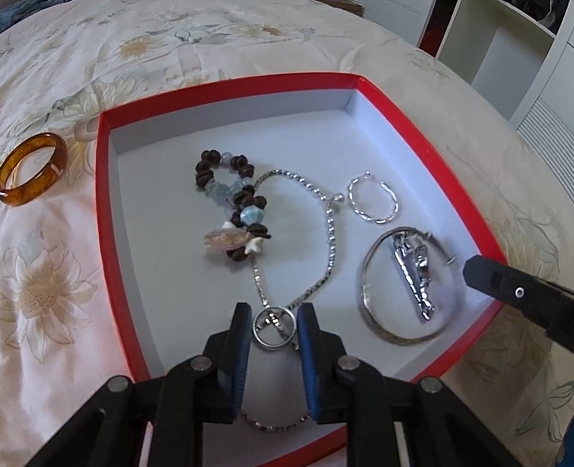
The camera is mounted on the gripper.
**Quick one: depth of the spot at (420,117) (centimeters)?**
Somewhere near 23.7 cm.

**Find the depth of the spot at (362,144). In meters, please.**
I'd say 0.212 m.

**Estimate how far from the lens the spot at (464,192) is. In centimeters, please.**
Somewhere near 15.7 cm.

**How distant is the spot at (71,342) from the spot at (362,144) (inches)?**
I'd say 9.6 in.

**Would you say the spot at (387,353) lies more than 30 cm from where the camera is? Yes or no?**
No.

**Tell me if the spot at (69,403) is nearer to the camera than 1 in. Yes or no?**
No.

